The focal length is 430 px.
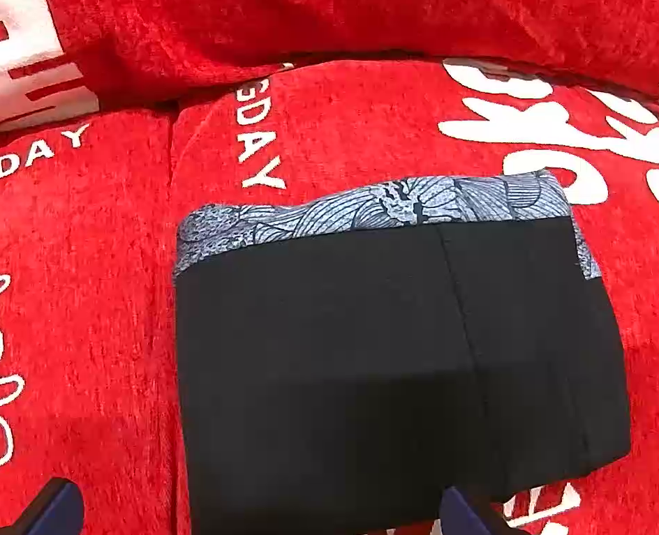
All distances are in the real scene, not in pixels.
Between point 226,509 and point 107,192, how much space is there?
27.1cm

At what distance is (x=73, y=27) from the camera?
24.8 centimetres

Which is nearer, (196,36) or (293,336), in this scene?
(293,336)

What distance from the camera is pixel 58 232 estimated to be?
11.81 inches

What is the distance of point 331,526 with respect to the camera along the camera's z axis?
182mm

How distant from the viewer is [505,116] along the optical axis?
0.366 meters

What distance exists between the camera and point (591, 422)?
0.682 feet

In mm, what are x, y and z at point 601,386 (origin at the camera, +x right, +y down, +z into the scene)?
(169, 61, 217)

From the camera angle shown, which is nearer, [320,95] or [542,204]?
[542,204]

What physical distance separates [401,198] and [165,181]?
0.695 ft

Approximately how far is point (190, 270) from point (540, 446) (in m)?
0.216

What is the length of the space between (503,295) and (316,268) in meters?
0.107

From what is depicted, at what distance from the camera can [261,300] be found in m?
0.221

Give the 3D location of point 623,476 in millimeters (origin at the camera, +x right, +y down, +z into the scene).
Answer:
(243, 144, 253)

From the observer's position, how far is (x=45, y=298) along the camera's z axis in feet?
0.901

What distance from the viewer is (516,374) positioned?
8.54 inches

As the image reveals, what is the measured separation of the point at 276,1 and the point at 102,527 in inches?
16.34

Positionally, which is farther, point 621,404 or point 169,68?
point 169,68

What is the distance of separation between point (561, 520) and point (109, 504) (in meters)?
0.329

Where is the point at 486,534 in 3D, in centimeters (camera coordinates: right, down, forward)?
(3.7, 5.5, 7.6)

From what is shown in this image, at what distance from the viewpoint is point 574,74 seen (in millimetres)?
391
